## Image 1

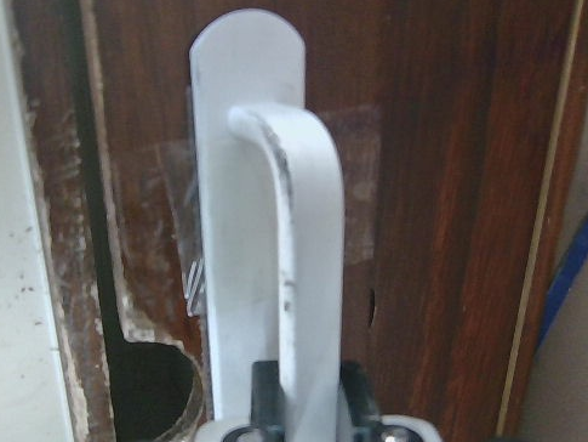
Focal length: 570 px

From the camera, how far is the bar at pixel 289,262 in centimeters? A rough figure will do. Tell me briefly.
Around 12 cm.
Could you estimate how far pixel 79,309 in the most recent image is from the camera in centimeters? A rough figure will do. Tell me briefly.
That's 16 cm.
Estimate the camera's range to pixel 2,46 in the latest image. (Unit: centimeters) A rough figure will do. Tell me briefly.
14 cm.
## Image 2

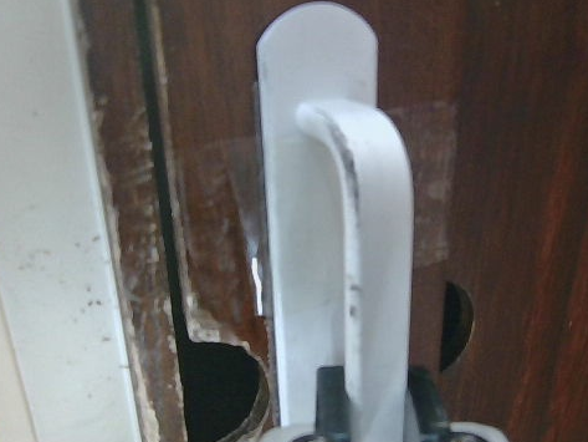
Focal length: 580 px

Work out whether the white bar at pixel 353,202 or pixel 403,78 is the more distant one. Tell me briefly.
Pixel 403,78 is more distant.
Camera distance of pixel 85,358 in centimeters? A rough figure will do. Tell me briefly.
Its depth is about 16 cm.
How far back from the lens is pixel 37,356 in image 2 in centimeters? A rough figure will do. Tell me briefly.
The camera is 16 cm from pixel 37,356 in image 2.
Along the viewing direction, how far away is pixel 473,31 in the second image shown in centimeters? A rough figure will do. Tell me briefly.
Close to 16 cm.
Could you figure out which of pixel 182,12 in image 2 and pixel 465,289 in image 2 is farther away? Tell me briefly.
Looks like pixel 465,289 in image 2.
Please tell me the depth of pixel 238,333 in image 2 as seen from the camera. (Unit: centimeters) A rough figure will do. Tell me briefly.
About 16 cm from the camera.
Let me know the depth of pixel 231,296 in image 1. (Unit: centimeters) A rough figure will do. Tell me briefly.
I'd say 15 cm.
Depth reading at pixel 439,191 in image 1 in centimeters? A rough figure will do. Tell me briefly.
I'd say 21 cm.
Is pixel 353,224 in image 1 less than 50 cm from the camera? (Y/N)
Y
